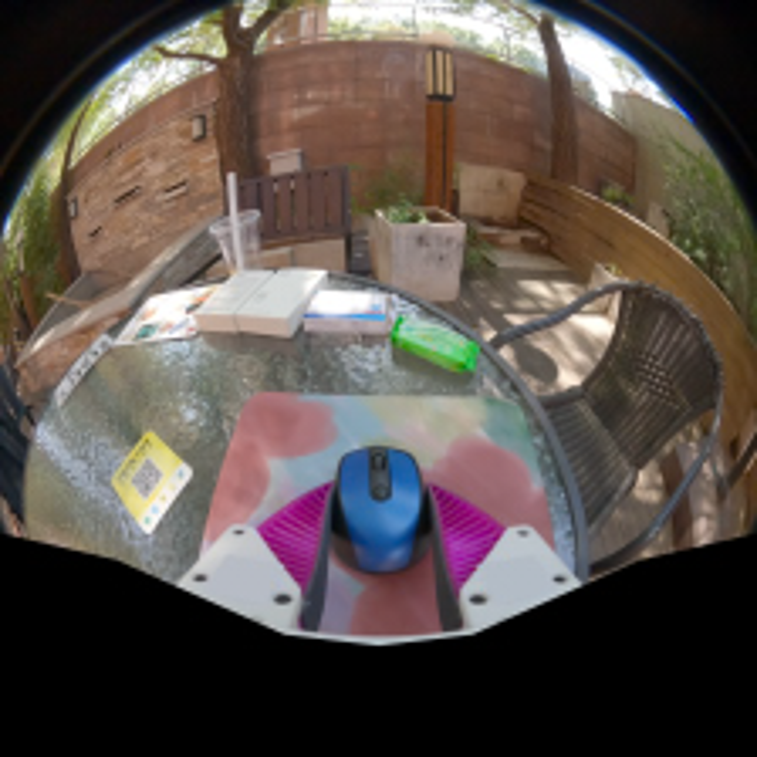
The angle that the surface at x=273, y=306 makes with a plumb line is 88 deg.
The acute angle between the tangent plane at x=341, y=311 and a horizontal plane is 3 deg.
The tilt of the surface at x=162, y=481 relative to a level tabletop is 0 deg.
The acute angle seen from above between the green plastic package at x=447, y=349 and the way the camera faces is 55 deg.
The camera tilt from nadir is 44 deg.
